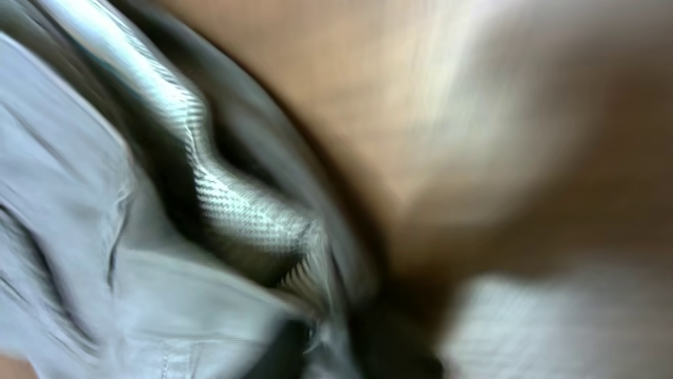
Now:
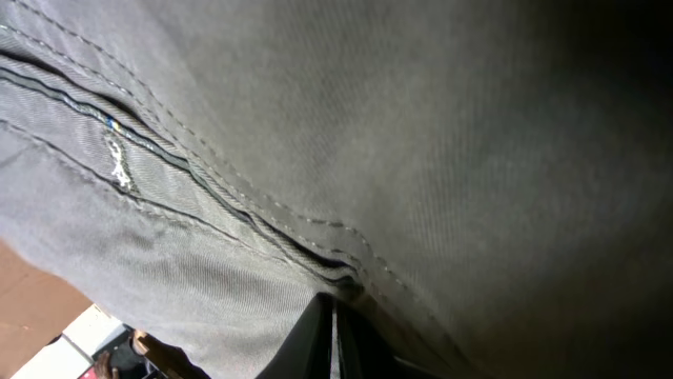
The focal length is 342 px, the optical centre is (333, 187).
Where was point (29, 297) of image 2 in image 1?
out of view
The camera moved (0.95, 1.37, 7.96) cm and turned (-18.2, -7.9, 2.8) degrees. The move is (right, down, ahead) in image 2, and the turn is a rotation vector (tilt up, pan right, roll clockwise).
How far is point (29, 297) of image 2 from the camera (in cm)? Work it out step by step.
Same point in image 1: out of view, so can't triangulate
Depth ≈ 73.5 cm
